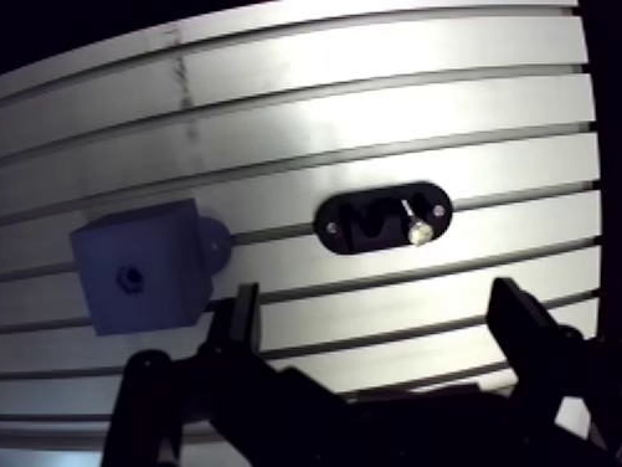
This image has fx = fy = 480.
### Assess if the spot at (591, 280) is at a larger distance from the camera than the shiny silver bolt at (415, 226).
Yep.

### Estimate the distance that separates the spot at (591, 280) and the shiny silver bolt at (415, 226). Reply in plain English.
Straight-line distance, the spot at (591, 280) to the shiny silver bolt at (415, 226): 203 mm.

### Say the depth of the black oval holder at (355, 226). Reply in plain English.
The black oval holder at (355, 226) lies at roughly 344 mm from the camera.

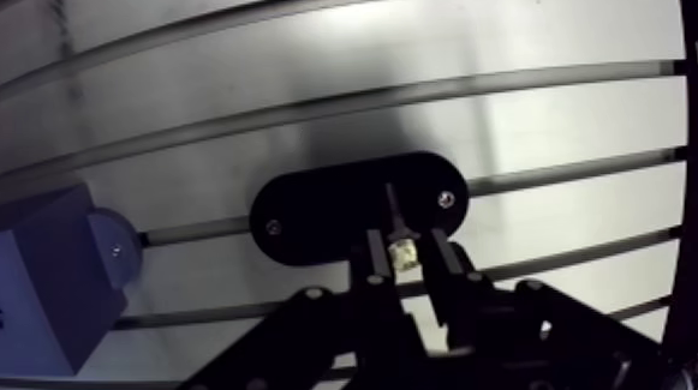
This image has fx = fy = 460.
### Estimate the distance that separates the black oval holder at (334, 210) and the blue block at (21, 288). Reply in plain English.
Straight-line distance, the black oval holder at (334, 210) to the blue block at (21, 288): 147 mm.

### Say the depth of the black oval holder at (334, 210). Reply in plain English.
The black oval holder at (334, 210) lies at roughly 210 mm from the camera.

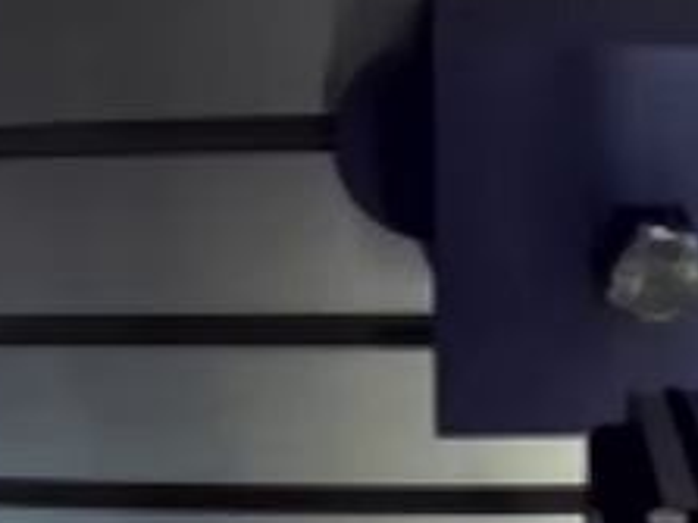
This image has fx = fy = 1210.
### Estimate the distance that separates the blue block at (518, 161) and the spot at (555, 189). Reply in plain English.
Straight-line distance, the blue block at (518, 161) to the spot at (555, 189): 8 mm.

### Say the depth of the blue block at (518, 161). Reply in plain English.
The blue block at (518, 161) lies at roughly 200 mm from the camera.

